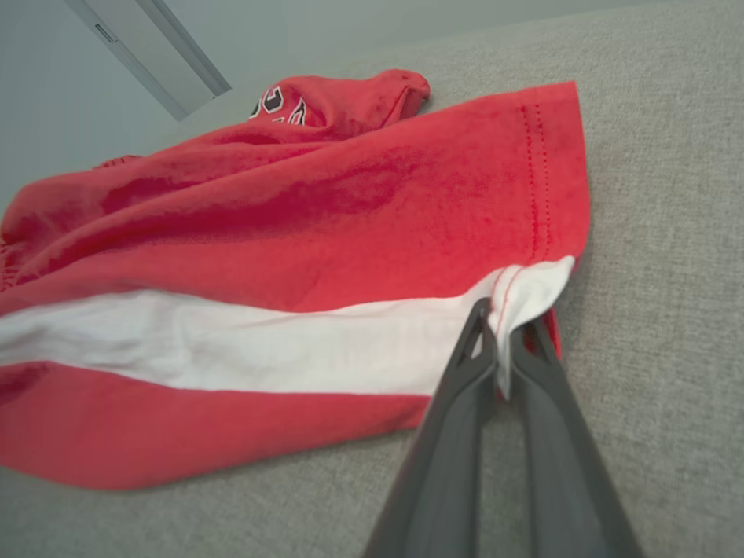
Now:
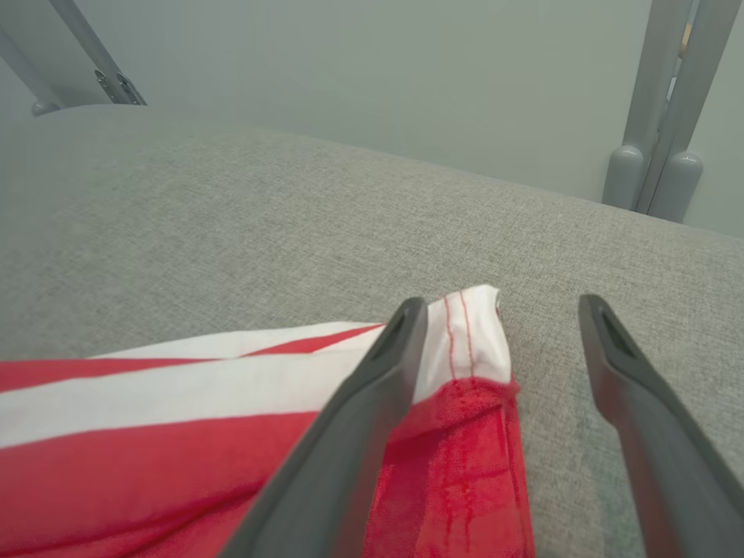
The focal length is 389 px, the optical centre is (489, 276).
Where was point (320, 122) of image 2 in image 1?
hidden
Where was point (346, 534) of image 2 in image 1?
on the gripper
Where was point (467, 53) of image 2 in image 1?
out of view
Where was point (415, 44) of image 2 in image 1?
out of view
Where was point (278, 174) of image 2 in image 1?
[450, 37]
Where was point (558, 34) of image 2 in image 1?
out of view
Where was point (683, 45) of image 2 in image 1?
out of view
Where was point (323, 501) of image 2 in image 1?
on the gripper
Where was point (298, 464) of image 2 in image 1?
on the gripper
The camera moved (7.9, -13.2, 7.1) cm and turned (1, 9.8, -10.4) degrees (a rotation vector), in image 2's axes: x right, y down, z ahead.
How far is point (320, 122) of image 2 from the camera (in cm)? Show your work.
In image 1: hidden, so can't triangulate
Depth by eye ~ 63.0 cm
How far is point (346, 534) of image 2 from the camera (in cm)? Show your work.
In image 1: it moves with the camera, so can't triangulate
Depth by eye ~ 5.9 cm
